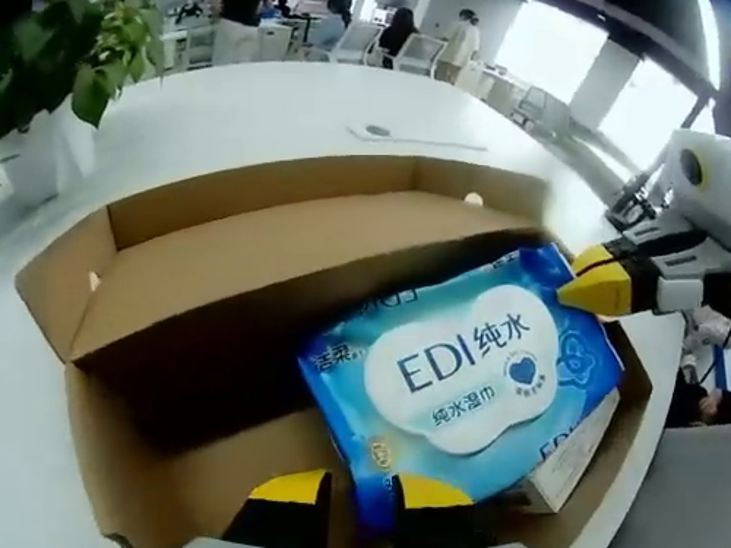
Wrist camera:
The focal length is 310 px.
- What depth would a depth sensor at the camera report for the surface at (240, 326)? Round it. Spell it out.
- Eleven centimetres.
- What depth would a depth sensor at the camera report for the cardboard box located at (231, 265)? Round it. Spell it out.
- Thirteen centimetres.
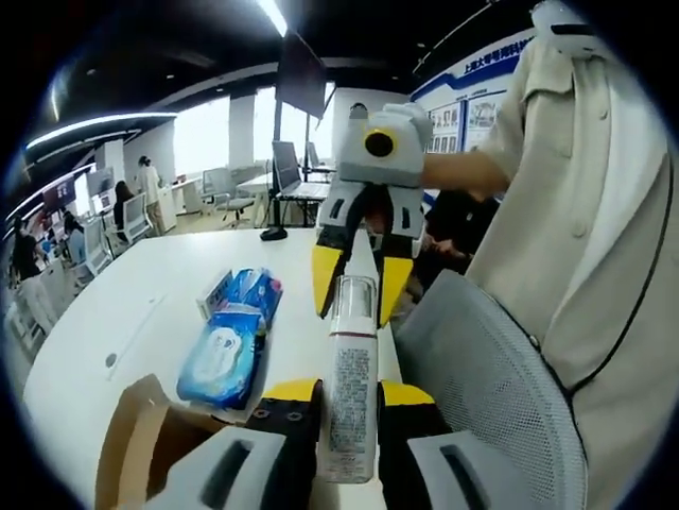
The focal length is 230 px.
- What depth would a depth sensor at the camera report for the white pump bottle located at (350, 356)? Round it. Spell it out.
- Eleven centimetres.
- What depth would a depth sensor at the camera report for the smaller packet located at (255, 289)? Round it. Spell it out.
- Forty centimetres.
